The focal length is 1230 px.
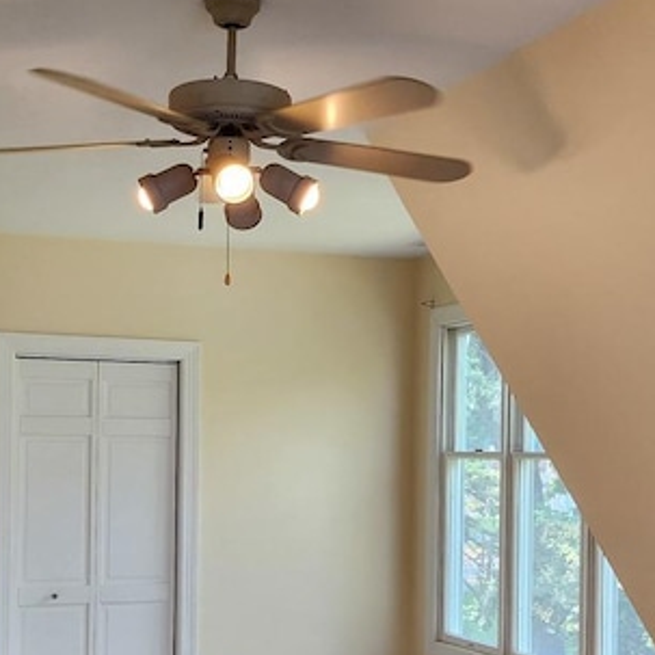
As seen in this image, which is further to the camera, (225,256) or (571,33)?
(225,256)

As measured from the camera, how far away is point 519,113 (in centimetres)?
313

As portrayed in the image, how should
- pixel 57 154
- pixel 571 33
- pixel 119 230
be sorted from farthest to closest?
pixel 119 230 > pixel 57 154 > pixel 571 33

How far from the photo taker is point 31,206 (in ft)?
17.0

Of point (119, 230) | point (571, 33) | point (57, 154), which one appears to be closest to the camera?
point (571, 33)

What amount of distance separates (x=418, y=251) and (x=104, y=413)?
180cm

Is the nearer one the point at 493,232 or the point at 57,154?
the point at 493,232

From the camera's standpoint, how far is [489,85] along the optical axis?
326 centimetres

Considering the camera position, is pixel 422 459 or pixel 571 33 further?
pixel 422 459

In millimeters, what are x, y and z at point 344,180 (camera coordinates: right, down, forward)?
(63, -541, 4700)

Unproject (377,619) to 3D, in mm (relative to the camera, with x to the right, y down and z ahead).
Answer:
(266, 1552, 6458)

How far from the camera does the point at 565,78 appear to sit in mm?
2944

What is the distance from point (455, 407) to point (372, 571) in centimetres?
98

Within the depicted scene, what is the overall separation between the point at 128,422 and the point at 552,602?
2219 millimetres

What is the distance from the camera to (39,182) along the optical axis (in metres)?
4.69

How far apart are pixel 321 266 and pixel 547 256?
132 inches

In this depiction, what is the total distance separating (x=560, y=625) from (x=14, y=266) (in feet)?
9.92

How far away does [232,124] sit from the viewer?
2746 millimetres

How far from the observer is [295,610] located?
20.6 feet

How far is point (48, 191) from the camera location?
4854 millimetres

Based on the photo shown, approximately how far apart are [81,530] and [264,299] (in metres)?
1.50

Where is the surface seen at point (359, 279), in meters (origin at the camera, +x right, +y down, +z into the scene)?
(0.17, -0.24, 6.59)

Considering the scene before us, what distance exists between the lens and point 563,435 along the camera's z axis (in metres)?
3.52
